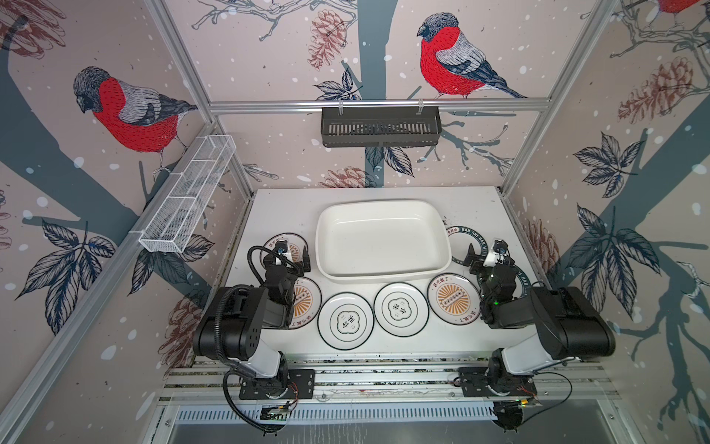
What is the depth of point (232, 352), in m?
0.45
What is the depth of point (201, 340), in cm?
44.9
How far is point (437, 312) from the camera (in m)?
0.87
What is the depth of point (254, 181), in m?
1.23
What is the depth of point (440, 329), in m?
0.85
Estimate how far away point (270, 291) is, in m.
0.69
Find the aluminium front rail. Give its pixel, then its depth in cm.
(426, 379), 76.3 cm
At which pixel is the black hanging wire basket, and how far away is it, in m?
(341, 127), 0.954 m
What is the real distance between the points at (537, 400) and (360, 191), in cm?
94.3
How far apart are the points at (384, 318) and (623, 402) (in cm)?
66.8
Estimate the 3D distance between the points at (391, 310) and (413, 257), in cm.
21.9
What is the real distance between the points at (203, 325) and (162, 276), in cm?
42.0
